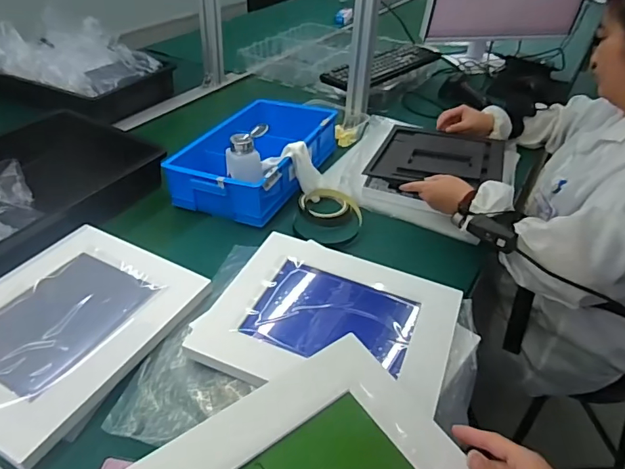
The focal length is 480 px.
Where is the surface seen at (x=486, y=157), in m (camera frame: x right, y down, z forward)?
(0.342, -0.150, 0.937)

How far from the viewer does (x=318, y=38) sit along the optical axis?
1.552 metres

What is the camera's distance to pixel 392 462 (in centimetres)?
41.9

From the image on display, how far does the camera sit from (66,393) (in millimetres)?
540

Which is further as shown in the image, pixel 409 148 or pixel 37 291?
pixel 409 148

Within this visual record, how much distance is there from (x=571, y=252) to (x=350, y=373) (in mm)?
370

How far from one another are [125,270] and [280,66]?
0.899 meters

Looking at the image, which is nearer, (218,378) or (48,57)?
(218,378)

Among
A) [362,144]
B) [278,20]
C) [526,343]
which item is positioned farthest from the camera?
[278,20]

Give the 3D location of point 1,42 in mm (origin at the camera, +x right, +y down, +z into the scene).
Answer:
(-752, -464, 1156)

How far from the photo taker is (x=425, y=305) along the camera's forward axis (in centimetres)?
64.5

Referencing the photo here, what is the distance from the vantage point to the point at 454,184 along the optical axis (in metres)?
0.796

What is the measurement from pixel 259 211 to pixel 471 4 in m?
1.157

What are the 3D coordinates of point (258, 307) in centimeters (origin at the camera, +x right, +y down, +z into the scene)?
(-7.1, 9.7, 63.6)

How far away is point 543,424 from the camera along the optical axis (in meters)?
1.254

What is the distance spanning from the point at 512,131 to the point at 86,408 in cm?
95.7

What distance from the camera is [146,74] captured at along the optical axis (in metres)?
1.163

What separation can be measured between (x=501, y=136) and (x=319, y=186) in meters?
0.457

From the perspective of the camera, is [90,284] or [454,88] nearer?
[90,284]

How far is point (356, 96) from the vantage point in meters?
1.093

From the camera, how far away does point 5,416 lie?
509 millimetres

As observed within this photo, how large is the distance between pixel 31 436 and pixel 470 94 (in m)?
1.156

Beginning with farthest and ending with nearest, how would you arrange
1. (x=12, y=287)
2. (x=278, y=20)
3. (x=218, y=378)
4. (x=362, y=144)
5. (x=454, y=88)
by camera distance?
(x=278, y=20) → (x=454, y=88) → (x=362, y=144) → (x=12, y=287) → (x=218, y=378)
